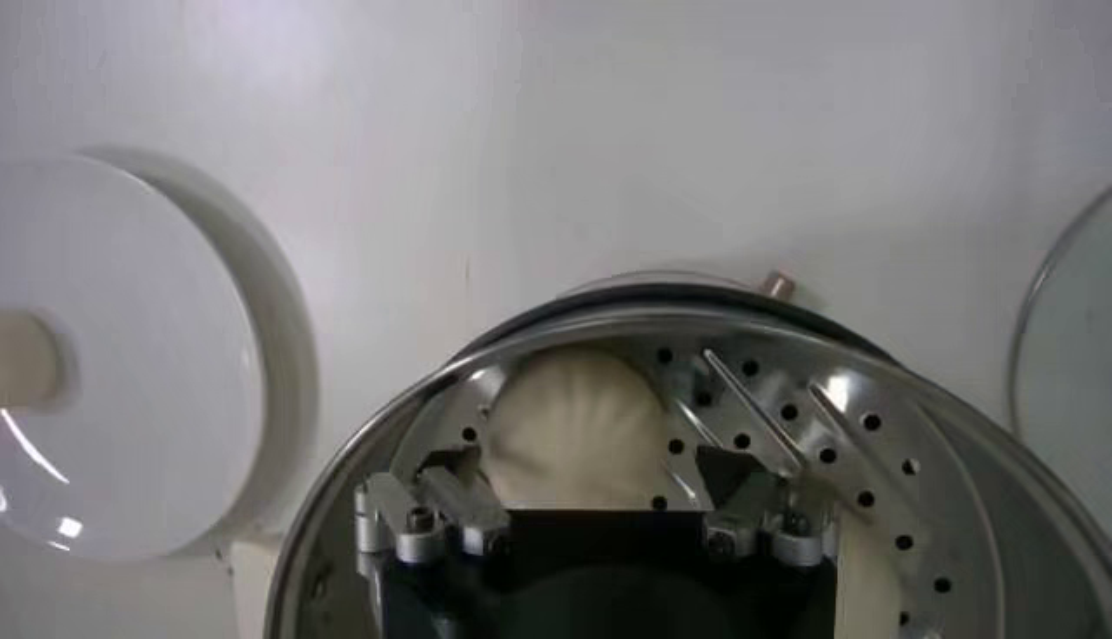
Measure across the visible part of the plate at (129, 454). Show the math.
Actual size ≈ 29.9 cm
Opposite edges: (132, 177), (132, 558)
Size in the image = 558 - 177 = 381 px
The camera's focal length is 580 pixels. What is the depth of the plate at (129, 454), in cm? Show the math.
Depth = focal length * actual size / size in the image = 580 * 29.9 / 381 = 45.5 cm
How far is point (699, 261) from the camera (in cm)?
37.8
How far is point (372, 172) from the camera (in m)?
0.399
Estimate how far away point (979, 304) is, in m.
0.358
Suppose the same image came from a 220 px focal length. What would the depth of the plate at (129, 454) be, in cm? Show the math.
Depth = focal length * actual size / size in the image = 220 * 29.9 / 381 = 17.3 cm
